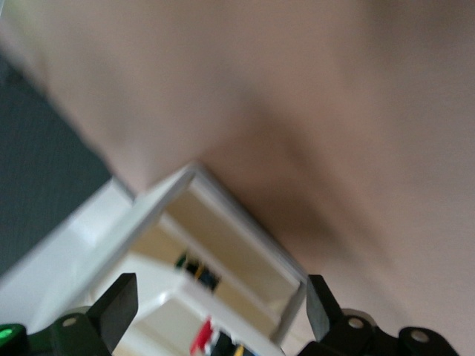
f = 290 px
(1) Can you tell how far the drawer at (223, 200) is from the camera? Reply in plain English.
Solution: That's 0.422 meters.
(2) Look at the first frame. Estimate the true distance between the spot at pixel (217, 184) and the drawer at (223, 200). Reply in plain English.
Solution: It's about 0.024 meters.
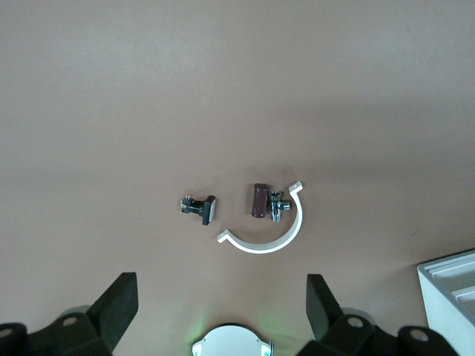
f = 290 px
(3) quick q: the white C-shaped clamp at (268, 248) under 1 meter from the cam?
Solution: Yes
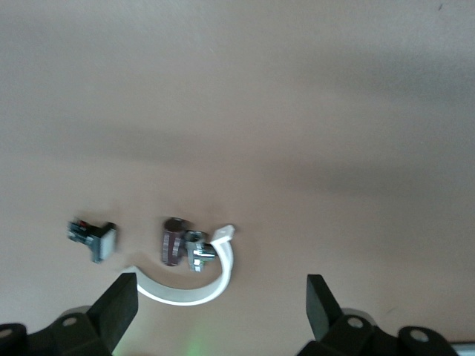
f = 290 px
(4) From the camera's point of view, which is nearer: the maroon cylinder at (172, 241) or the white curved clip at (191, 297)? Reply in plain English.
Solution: The maroon cylinder is the nearer one.
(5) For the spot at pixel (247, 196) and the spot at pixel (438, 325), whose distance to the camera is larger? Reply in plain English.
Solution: The spot at pixel (438, 325) is the farther one.
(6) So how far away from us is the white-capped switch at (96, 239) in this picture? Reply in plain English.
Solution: Roughly 0.378 meters from the viewpoint.
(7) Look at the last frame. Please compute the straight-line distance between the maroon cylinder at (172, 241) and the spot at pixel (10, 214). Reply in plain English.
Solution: Somewhere around 0.249 meters.
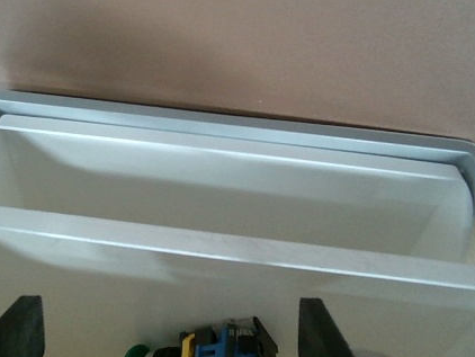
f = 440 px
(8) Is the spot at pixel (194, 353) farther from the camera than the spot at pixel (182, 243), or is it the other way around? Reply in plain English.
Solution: The spot at pixel (194, 353) is more distant.
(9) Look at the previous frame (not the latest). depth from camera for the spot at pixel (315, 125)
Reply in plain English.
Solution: It's 0.304 meters away.
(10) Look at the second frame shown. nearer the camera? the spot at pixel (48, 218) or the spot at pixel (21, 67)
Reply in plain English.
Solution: The spot at pixel (21, 67), I think.
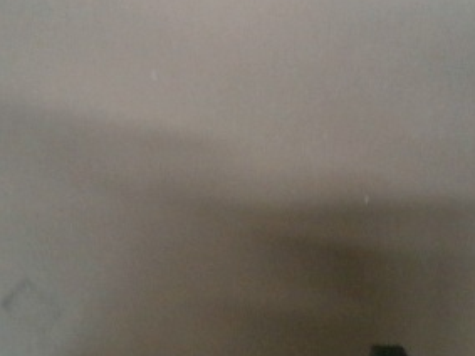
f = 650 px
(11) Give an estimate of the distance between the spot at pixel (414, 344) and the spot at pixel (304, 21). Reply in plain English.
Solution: roughly 0.157 meters
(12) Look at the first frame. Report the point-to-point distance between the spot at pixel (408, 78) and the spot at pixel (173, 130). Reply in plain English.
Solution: That's roughly 0.284 meters.
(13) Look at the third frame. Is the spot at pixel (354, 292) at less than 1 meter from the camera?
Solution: Yes
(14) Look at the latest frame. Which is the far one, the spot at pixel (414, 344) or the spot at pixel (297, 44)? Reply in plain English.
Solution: The spot at pixel (414, 344) sits farther back.
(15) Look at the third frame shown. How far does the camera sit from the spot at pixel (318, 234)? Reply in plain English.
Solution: Maybe 0.369 meters.
